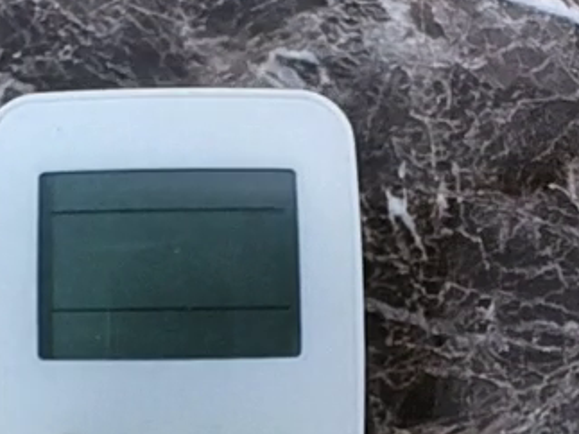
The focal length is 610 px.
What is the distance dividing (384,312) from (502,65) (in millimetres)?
56

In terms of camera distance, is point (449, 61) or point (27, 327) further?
point (449, 61)

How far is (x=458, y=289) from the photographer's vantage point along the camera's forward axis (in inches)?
4.22

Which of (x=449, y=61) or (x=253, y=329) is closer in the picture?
(x=253, y=329)

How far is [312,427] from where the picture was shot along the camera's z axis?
8.2cm

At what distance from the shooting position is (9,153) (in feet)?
0.263

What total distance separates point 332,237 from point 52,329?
41 millimetres

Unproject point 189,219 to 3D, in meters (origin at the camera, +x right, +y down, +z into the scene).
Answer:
(-0.014, 0.000, 0.083)

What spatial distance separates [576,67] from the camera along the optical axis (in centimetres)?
12.2

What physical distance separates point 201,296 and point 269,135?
0.98 inches

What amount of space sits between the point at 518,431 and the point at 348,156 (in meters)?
0.061

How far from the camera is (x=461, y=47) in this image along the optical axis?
116 mm

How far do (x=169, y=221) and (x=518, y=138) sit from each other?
2.81 inches

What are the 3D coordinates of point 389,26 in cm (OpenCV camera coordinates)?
(2.0, -3.6, 11.4)

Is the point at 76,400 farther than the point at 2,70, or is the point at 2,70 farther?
the point at 2,70

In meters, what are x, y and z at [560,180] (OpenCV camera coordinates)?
(0.054, -0.008, 0.116)

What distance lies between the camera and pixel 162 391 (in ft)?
0.258

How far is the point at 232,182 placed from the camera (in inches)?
3.36

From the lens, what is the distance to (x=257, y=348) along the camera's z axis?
0.082 metres

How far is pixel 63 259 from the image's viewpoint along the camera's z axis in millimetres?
79
